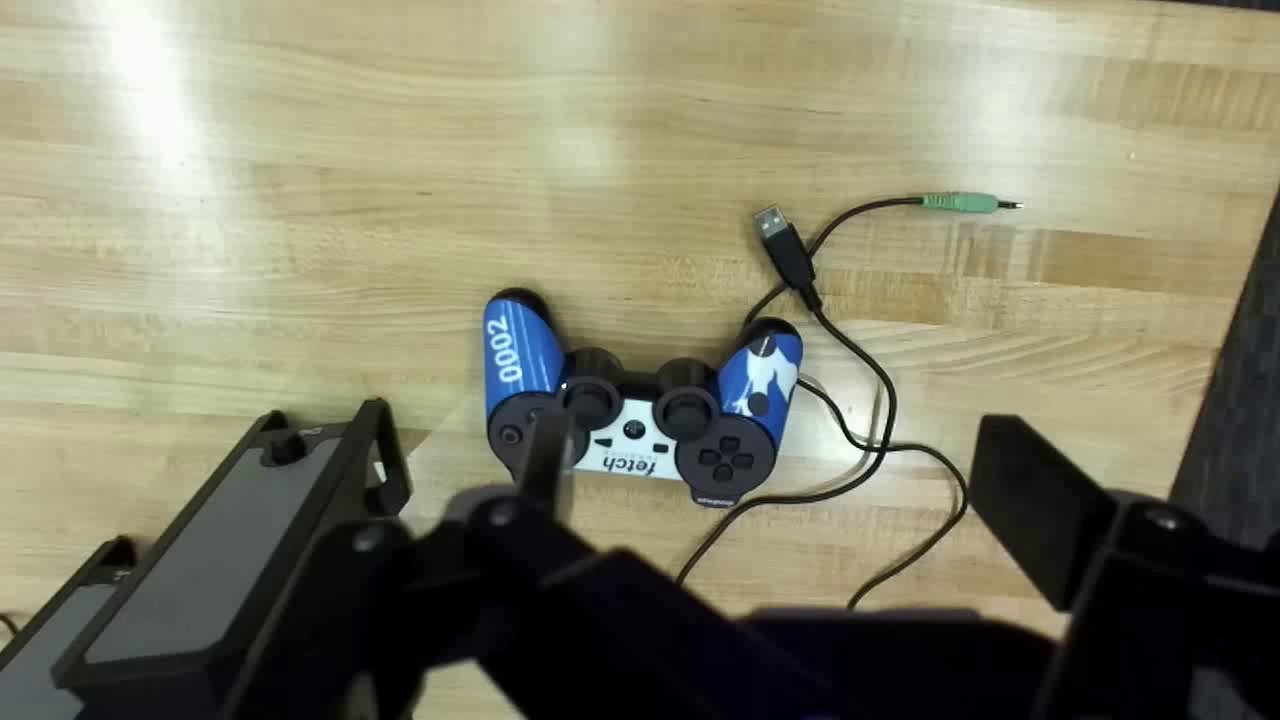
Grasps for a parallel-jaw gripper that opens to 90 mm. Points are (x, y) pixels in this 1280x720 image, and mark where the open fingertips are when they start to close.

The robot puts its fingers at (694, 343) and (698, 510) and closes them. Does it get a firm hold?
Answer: Yes

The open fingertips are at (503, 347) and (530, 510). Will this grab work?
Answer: No

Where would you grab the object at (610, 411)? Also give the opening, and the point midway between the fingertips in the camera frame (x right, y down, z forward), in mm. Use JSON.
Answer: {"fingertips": [[626, 481], [643, 343]], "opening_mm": 72, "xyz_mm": [-3, 26, 352]}

